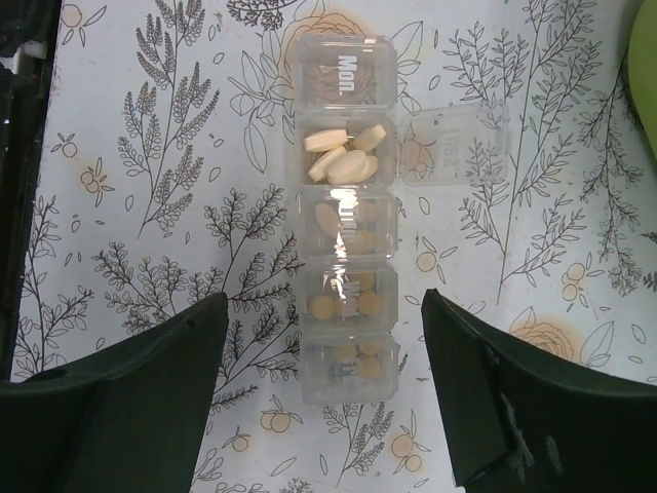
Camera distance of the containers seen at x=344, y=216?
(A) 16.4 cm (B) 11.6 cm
A
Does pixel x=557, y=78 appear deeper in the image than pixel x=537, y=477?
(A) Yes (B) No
A
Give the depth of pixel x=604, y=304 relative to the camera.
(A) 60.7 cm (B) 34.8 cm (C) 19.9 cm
C
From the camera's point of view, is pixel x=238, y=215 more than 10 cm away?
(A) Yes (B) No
A
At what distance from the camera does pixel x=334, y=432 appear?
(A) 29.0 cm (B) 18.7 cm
B
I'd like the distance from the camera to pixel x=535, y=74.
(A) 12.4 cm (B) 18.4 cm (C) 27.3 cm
B
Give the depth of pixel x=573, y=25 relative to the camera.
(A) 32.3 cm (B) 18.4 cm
B
